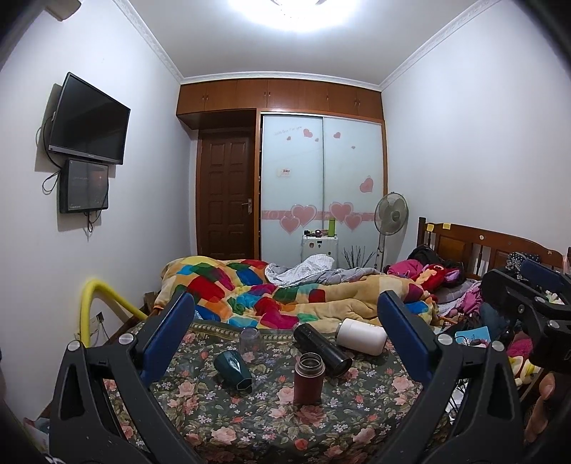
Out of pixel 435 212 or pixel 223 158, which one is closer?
pixel 435 212

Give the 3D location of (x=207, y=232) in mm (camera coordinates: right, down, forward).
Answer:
(-1077, 30, 2895)

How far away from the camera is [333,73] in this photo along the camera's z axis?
2.013 meters

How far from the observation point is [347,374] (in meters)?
0.429

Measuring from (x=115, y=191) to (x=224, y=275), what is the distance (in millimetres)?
1029

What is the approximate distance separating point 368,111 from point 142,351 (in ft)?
9.195

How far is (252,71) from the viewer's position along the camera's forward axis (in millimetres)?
2025

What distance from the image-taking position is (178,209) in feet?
8.079

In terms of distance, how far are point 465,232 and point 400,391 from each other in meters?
1.256

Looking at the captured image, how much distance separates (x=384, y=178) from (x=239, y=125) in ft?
6.464

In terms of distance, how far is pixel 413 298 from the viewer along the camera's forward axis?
862 mm

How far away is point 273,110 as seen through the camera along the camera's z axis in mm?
2149

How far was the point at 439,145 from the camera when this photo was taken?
4.434 ft

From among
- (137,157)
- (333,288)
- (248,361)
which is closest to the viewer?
(248,361)

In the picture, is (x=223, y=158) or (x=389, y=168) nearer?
(x=389, y=168)

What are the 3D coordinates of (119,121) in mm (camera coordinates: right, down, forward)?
(-1123, -730, 1021)

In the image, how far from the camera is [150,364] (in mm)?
65

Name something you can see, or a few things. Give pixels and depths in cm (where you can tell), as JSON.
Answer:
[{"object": "teal cup", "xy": [233, 369], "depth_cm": 39.2}, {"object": "floral-clothed counter", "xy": [321, 428]}, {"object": "black flask", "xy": [322, 349], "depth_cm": 46.5}, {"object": "red flask", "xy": [309, 378], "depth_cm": 32.6}]
